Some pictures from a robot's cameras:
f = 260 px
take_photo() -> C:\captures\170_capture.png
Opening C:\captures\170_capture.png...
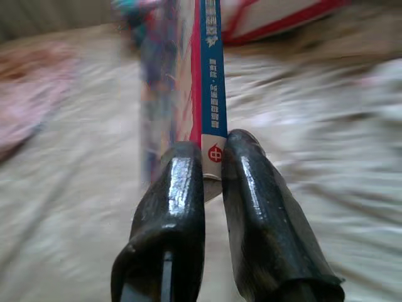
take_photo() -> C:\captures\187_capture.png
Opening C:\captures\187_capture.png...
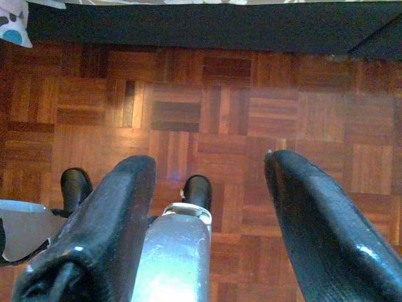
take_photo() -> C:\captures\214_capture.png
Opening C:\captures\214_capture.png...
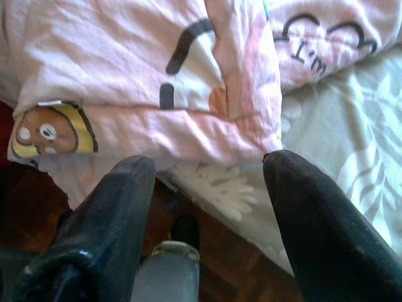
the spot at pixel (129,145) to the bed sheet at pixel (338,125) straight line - 0.217 m
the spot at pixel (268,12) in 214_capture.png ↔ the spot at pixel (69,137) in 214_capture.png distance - 0.208 m
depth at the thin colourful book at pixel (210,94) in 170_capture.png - 0.101 m
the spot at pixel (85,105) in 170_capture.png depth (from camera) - 0.834 m
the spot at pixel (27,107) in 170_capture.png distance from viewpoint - 0.835 m
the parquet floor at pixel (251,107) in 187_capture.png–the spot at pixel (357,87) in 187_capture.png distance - 0.297 m
